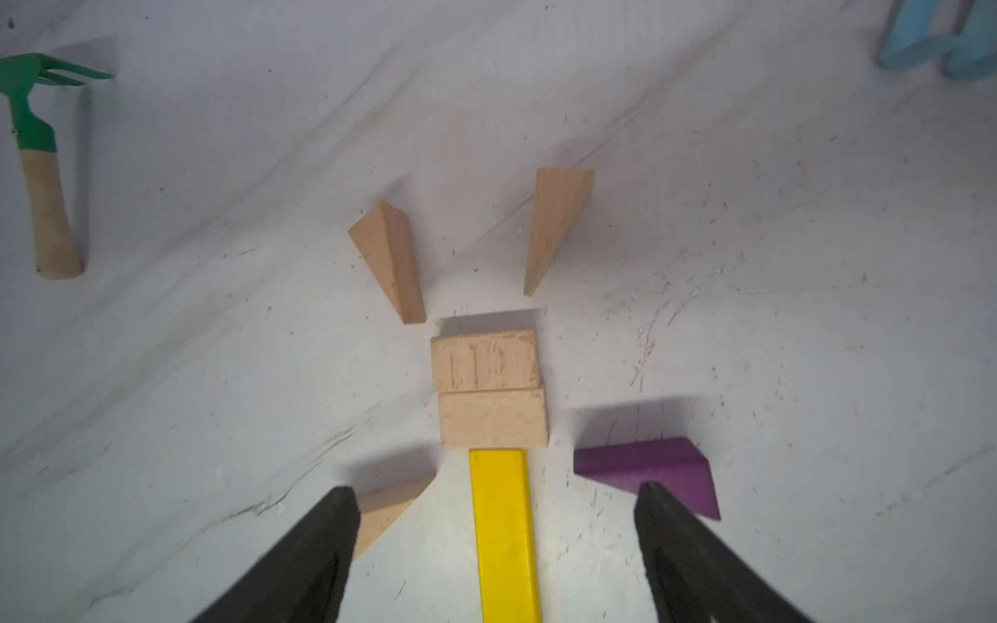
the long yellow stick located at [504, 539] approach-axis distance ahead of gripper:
5.4 centimeters.
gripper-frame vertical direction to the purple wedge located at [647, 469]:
Down.
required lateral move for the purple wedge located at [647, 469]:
Right.
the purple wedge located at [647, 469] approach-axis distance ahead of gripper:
5.0 centimeters.
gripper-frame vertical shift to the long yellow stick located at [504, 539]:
Down: 10.1 centimeters.
